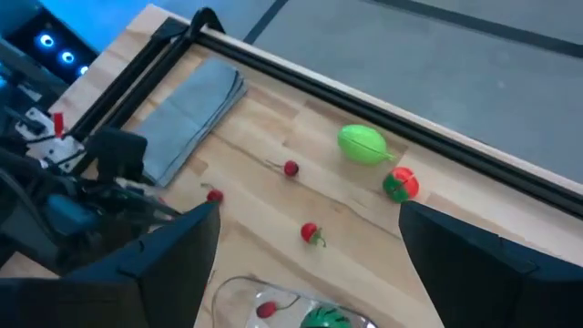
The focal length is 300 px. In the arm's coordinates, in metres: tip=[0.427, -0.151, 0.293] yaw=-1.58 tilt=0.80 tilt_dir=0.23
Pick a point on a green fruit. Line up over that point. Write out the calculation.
Green fruit: pixel (362, 144)
Spot straight below the gripper: (356, 269)
Error right in the image ≈ 0.023 m
Error up in the image ≈ 0.153 m
Image right, in the arm's axes = (cos(yaw), sin(yaw)) = (cos(-1.58), sin(-1.58)) = (-0.009, -1.000)
Image up, in the arm's axes = (-sin(yaw), cos(yaw)) = (1.000, -0.009)
Move = error right · image right + error up · image up = 0.023 · (-0.009, -1.000) + 0.153 · (1.000, -0.009) = (0.153, -0.024) m
New position = tip + move = (0.427, -0.151) + (0.153, -0.024) = (0.580, -0.175) m
Distance to move = √(0.153² + (-0.024)²) = 0.155 m
Lined up already (within 0.02 m)? 0.155 ≥ 0.02, so no
